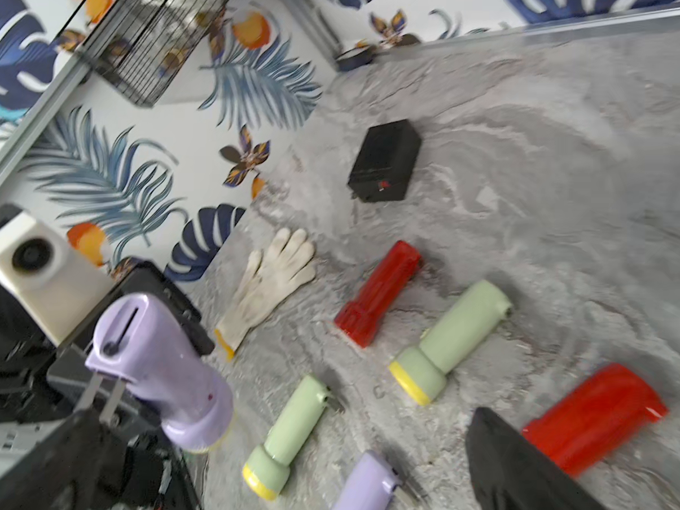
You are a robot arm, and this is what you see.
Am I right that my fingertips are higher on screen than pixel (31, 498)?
yes
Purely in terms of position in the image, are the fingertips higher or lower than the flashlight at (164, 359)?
lower
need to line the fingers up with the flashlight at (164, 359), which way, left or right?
left
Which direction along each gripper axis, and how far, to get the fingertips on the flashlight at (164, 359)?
5.8 cm to the left, 4.9 cm down, 6.9 cm forward
